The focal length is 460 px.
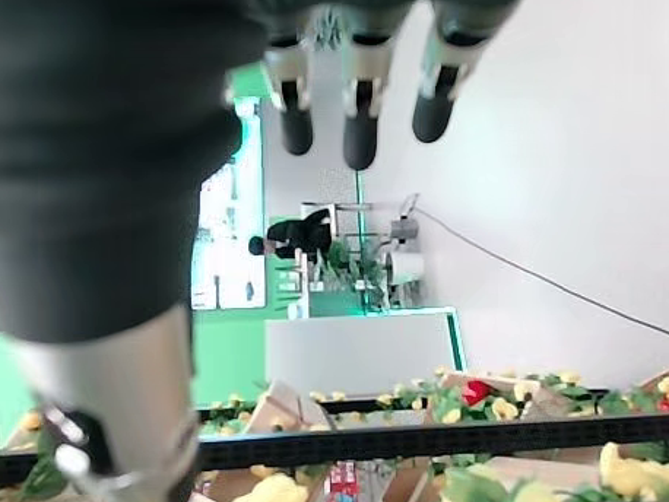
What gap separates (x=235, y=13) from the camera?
0.060 m

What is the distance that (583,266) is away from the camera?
1.516m

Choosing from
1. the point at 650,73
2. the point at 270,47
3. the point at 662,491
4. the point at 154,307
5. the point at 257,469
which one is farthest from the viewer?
the point at 650,73

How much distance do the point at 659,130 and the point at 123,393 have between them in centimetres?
144.9

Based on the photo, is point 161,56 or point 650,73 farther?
point 650,73

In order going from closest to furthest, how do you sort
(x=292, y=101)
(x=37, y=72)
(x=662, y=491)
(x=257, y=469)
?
(x=37, y=72) < (x=292, y=101) < (x=662, y=491) < (x=257, y=469)

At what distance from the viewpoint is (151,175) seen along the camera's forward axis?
0.202 ft

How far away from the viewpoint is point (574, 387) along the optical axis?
84.5 centimetres

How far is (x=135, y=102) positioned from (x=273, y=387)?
978mm

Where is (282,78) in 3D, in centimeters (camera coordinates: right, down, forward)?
(-1.9, -6.3, 16.5)

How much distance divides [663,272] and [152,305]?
1389mm

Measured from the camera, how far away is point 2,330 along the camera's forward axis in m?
0.072

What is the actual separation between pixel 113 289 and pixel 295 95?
0.129 m

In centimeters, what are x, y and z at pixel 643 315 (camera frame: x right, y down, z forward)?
(79.5, 16.9, 125.5)

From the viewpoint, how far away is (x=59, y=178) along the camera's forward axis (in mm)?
56

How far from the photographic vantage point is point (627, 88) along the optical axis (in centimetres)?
134.1

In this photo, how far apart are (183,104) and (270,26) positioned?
0.077 meters

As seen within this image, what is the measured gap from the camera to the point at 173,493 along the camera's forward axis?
103mm

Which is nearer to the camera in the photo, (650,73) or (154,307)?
(154,307)

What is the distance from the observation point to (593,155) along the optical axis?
58.12 inches

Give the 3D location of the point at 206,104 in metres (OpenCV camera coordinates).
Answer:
(-0.018, -0.021, 0.063)

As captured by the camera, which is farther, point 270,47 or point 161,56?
point 270,47

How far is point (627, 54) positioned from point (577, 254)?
0.590m
